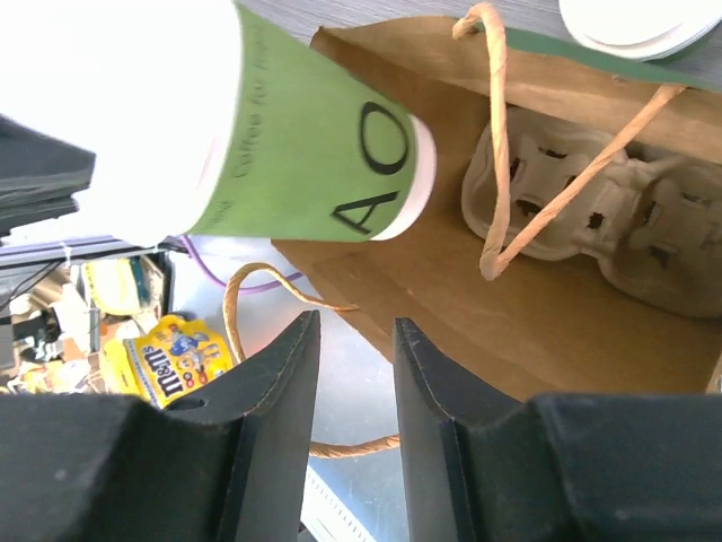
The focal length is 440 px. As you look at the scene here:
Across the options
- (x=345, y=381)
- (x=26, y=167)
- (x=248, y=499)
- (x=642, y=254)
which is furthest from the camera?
(x=345, y=381)

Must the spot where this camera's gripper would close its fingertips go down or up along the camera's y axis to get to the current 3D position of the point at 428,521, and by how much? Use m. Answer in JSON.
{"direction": "down", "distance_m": 0.027}

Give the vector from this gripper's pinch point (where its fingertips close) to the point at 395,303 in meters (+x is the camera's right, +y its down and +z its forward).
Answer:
(0.021, 0.000, 0.093)

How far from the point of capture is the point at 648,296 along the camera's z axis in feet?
1.04

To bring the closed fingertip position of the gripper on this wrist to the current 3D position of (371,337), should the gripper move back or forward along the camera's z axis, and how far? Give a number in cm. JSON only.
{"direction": "forward", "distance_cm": 6.1}

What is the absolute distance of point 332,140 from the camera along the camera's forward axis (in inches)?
5.82

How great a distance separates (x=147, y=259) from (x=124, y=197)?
40.26 inches

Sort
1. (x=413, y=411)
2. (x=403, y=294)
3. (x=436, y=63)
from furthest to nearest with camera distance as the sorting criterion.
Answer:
(x=403, y=294) → (x=436, y=63) → (x=413, y=411)

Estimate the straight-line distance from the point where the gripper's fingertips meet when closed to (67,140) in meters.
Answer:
0.12

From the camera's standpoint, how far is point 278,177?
139mm

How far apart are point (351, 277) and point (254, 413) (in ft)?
0.61

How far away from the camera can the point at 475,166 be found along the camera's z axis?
337mm

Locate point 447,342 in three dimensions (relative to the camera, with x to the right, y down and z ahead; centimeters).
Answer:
(4.3, 3.7, 22.6)

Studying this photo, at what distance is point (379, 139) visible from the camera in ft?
0.54

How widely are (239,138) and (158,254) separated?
38.56 inches

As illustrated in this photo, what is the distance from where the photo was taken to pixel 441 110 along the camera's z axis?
0.28m

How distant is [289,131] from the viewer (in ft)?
0.44

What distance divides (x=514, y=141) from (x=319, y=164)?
0.26 metres

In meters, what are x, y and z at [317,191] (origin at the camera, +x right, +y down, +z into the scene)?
(-0.016, -0.027, 0.153)

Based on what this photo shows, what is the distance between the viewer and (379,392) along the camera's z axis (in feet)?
1.93

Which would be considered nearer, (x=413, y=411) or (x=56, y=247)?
(x=413, y=411)

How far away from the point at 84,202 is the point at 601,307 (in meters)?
0.30

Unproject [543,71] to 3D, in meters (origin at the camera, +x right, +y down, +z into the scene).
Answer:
(0.063, -0.070, 0.154)

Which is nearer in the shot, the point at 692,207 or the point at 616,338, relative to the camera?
the point at 616,338

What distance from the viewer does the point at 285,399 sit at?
0.08 m

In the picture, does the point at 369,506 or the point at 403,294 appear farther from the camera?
the point at 369,506

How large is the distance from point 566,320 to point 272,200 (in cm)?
21.0
